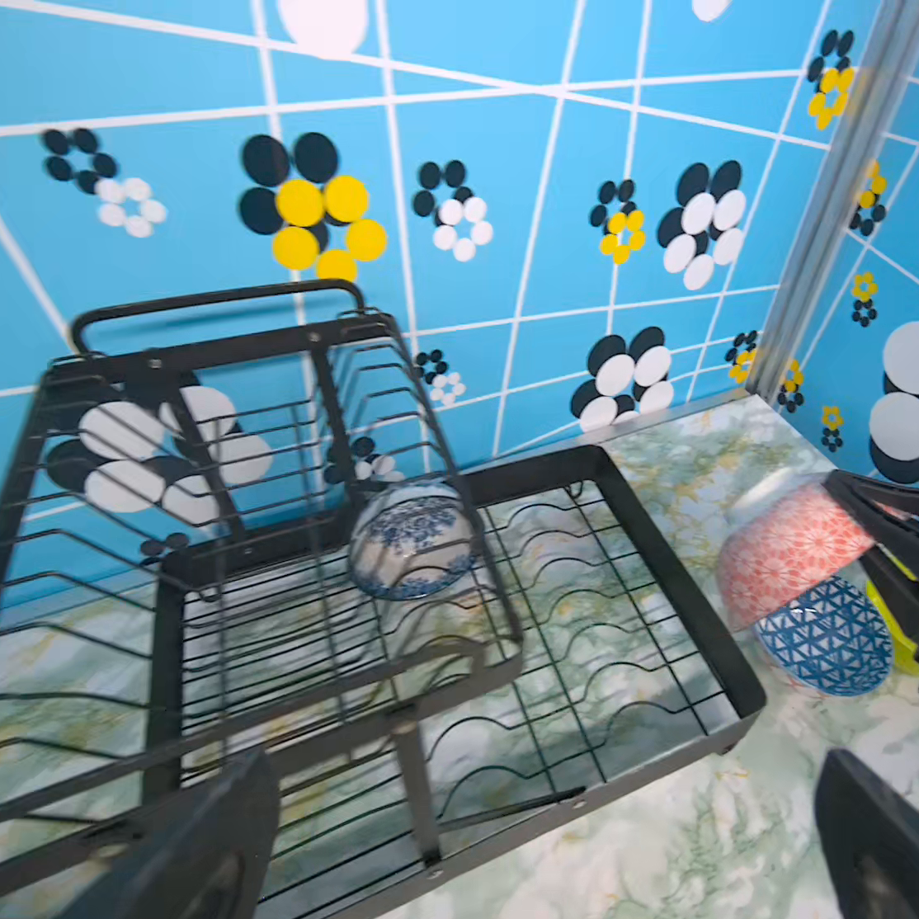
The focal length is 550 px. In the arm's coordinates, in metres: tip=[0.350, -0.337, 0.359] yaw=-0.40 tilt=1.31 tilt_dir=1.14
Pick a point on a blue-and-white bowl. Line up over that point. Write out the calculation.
Blue-and-white bowl: pixel (412, 551)
Spot straight below the gripper: below the image
Gap right in the image ≈ -0.071 m
Gap up in the image ≈ 0.233 m
Image right, in the arm's axes = (cos(yaw), sin(yaw)) = (cos(-0.40), sin(-0.40)) = (0.921, -0.389)
Image up, in the arm's axes = (-sin(yaw), cos(yaw)) = (0.389, 0.921)
Move = gap right × image right + gap up × image up = -0.071 × (0.921, -0.389) + 0.233 × (0.389, 0.921) = (0.025, 0.242) m
Target = tip + move = (0.350, -0.337) + (0.025, 0.242) = (0.375, -0.095) m
Distance to move = √(0.025² + 0.242²) = 0.243 m
Lined up before the move (within 0.02 m)? 0.243 ≥ 0.02, so no
